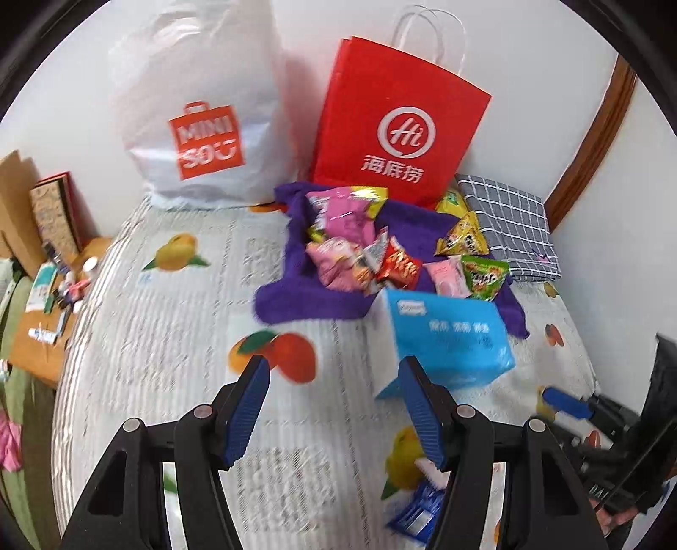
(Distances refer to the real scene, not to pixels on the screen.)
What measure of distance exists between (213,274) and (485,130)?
0.57 m

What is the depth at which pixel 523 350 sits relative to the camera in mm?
315

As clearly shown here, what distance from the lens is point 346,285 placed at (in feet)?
0.87

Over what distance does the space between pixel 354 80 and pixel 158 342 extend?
369 mm

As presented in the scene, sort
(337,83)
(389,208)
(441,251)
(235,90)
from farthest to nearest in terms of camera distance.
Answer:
(389,208), (441,251), (337,83), (235,90)

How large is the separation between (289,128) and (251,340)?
0.899 ft

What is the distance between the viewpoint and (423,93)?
256 mm

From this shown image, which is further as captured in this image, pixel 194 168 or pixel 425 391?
pixel 194 168

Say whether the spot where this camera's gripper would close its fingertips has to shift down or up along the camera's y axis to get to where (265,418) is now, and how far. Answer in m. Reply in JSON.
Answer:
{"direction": "down", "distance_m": 0.070}

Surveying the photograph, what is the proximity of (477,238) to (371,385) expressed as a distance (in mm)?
282

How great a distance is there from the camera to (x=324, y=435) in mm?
198

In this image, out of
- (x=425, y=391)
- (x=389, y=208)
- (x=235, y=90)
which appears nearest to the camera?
(x=425, y=391)

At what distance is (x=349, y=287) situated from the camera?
26.4cm

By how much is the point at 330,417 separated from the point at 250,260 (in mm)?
195

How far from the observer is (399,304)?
0.753 ft

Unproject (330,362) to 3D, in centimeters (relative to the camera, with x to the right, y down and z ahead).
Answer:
(-0.3, 6.5, 24.3)

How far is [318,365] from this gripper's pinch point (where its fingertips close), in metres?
0.11

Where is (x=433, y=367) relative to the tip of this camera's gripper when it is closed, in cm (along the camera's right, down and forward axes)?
(8.4, 2.7, 7.0)

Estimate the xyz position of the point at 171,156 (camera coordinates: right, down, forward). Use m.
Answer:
(-0.208, -0.176, 0.252)

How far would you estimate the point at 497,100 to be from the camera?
33.1 cm

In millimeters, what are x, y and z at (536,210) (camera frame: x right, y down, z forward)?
(537, -220, 505)

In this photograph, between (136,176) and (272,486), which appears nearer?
(272,486)

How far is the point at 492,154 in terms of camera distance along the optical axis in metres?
0.44

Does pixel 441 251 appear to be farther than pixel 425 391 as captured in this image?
Yes

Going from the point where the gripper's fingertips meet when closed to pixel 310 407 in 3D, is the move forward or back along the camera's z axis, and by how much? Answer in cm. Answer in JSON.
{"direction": "forward", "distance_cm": 8.1}

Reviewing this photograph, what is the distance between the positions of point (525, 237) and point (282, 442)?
0.62 metres

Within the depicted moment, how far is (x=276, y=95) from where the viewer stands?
22.9 centimetres
